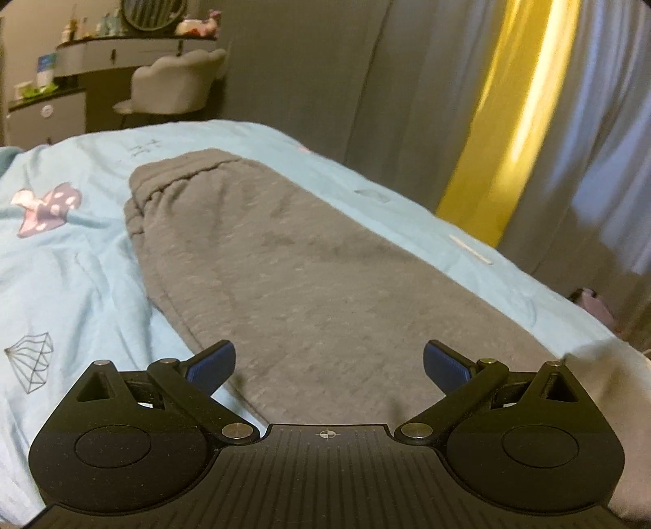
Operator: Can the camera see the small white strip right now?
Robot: Yes
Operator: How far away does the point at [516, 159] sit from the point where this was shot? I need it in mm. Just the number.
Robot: 896
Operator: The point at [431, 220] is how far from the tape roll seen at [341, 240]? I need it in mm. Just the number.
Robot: Not in view
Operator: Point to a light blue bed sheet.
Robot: [68, 276]
